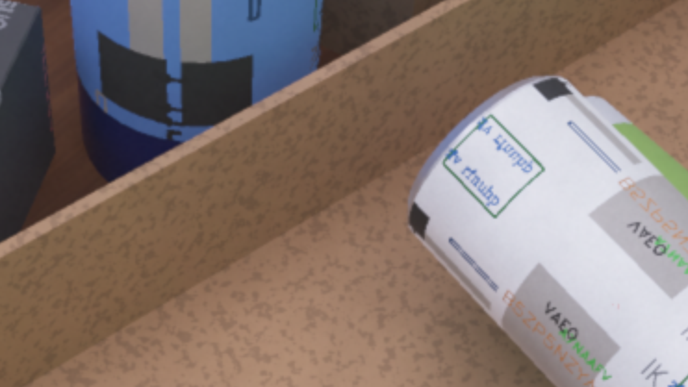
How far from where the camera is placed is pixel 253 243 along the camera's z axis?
24.85 inches

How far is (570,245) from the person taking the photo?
0.500m

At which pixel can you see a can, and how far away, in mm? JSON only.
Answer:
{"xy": [618, 287], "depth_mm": 494}

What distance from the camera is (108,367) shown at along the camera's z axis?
0.599 meters

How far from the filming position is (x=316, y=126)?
0.608m

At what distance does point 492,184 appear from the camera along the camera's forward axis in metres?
0.511
